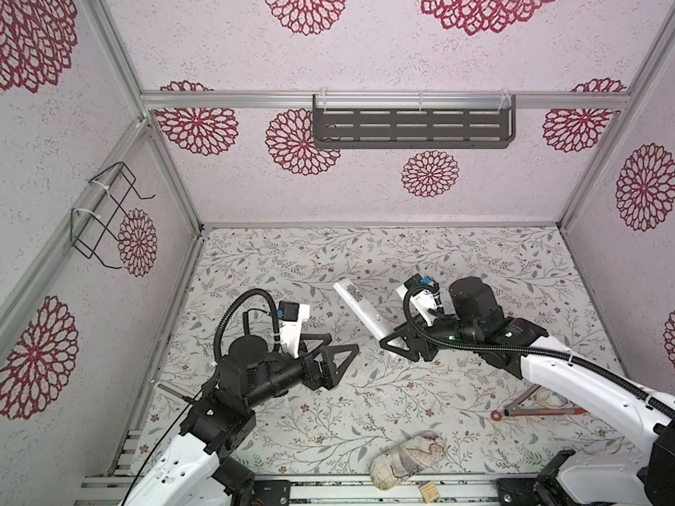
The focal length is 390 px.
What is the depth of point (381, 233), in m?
1.221
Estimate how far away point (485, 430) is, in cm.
84.2
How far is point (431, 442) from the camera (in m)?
0.794
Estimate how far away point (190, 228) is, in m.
1.251
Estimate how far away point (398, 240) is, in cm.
119.7
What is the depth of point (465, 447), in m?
0.822
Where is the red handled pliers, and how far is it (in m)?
(514, 409), 0.855 m
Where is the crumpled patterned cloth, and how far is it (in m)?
(416, 452), 0.778 m
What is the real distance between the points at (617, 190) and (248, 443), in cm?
111.3
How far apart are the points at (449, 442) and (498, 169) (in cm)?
75.2
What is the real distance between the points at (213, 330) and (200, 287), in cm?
15.1
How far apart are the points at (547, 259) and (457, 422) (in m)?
0.582
